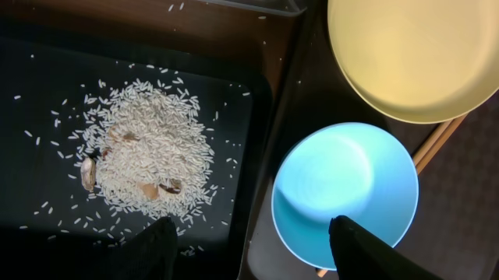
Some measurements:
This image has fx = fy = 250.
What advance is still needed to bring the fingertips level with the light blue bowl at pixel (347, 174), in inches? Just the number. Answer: 5.2
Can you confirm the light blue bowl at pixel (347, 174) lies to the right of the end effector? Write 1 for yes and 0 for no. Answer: 1
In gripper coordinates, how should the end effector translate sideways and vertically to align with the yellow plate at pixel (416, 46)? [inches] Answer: right by 6.1 and up by 1.9
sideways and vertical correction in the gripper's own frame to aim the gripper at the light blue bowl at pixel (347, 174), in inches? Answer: right by 3.6 and down by 2.5
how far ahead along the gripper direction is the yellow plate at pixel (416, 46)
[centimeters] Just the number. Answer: 17.8
